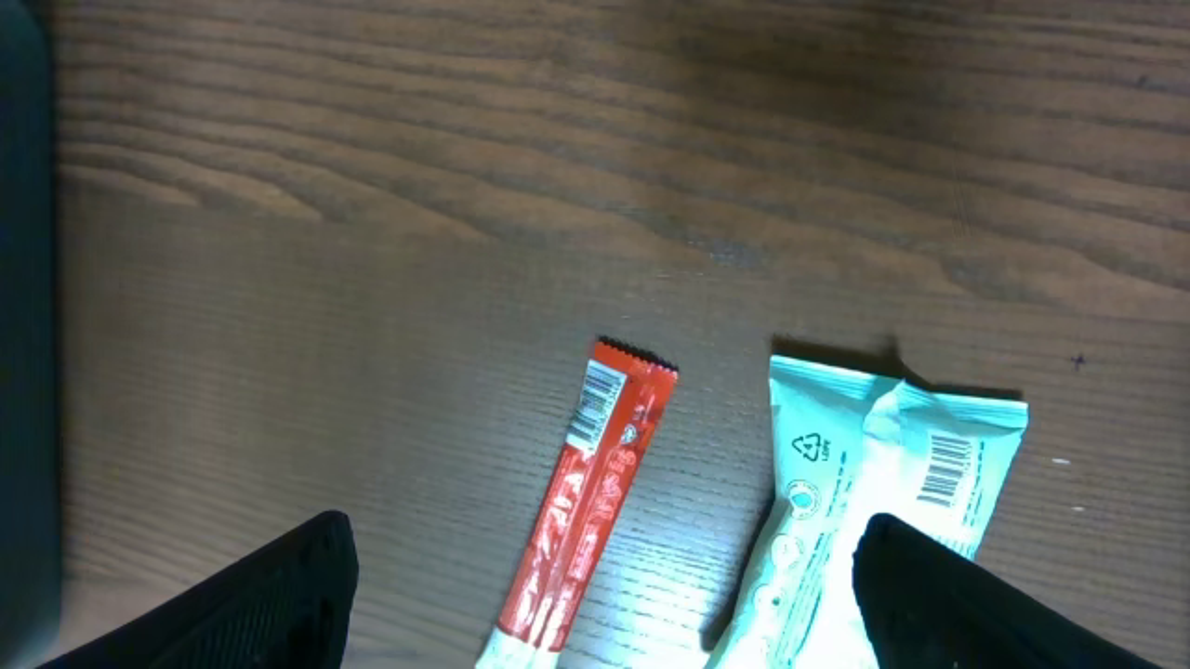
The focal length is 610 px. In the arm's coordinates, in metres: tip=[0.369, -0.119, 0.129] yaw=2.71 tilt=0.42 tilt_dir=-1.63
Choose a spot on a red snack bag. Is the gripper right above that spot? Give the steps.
Red snack bag: pixel (629, 380)
Where the gripper would land: (653, 402)
Gap right in the image ~ -0.008 m
Gap up in the image ~ 0.008 m
Image right, in the arm's axes = (cos(yaw), sin(yaw)) = (cos(2.71), sin(2.71)) = (-0.908, 0.418)
Image up, in the arm's axes = (-sin(yaw), cos(yaw)) = (-0.418, -0.908)
Move = gap right * image right + gap up * image up = -0.008 * (-0.908, 0.418) + 0.008 * (-0.418, -0.908) = (0.004, -0.011) m
Target = tip + move = (0.369, -0.119) + (0.004, -0.011) = (0.373, -0.130) m
Length of the move = sqrt(0.004**2 + (-0.011)**2) = 0.012 m
Lined up (within 0.02 m)? 0.012 < 0.02, so yes
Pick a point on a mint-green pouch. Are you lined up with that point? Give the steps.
Mint-green pouch: pixel (895, 448)
Where the gripper would land: (653, 402)
Gap right in the image ~ 0.081 m
Gap up in the image ~ -0.008 m
Image right, in the arm's axes = (cos(yaw), sin(yaw)) = (cos(2.71), sin(2.71)) = (-0.908, 0.418)
Image up, in the arm's axes = (-sin(yaw), cos(yaw)) = (-0.418, -0.908)
Move = gap right * image right + gap up * image up = 0.081 * (-0.908, 0.418) + (-0.008) * (-0.418, -0.908) = (-0.070, 0.041) m
Target = tip + move = (0.369, -0.119) + (-0.070, 0.041) = (0.299, -0.078) m
Length of the move = sqrt((-0.070)**2 + 0.041**2) = 0.081 m
Lined up (within 0.02 m)? 0.081 >= 0.02, so no
